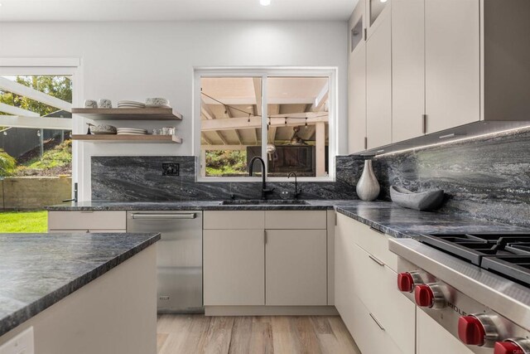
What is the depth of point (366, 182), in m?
2.973
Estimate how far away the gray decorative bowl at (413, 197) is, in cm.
210.4
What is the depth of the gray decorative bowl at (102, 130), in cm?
301.0
